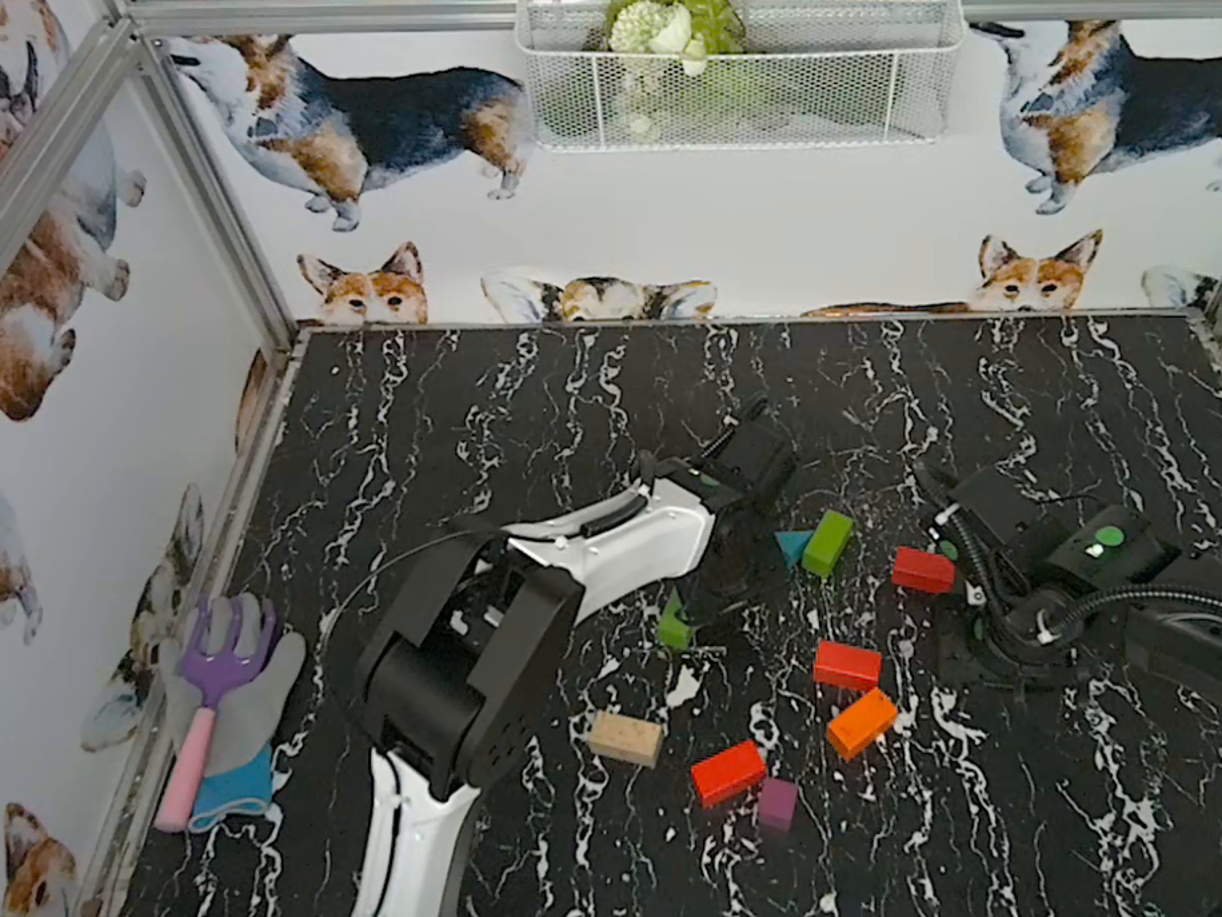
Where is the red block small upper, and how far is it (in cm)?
(921, 571), 99.3 cm
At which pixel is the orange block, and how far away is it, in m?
(865, 724), 0.888 m
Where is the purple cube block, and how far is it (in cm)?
(781, 798), 86.2 cm
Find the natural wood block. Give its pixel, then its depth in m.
(631, 740), 0.877 m
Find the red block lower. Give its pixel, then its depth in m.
(722, 777), 0.856 m
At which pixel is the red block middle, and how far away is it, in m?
(839, 666), 0.923 m
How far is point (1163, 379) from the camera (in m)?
1.191
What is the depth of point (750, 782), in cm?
86.6
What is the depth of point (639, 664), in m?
0.956
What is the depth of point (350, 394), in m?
1.178
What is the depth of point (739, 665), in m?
0.950
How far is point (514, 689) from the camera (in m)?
0.530
